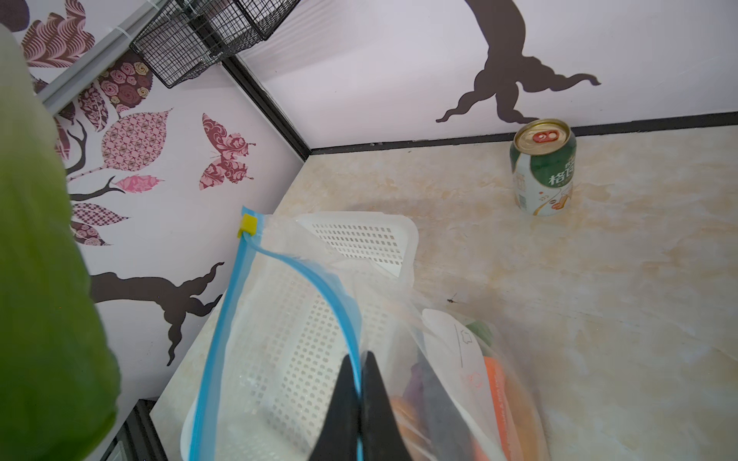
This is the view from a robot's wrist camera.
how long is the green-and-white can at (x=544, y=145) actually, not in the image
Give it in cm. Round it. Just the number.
12
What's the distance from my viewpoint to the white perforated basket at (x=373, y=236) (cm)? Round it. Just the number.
40
